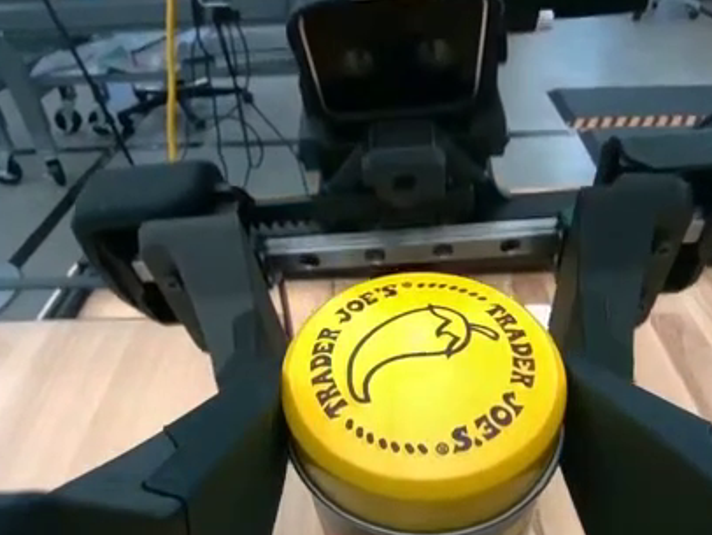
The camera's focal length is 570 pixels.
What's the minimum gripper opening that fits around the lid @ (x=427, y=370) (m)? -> 0.044 m
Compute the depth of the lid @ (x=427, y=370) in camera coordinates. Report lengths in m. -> 0.092 m
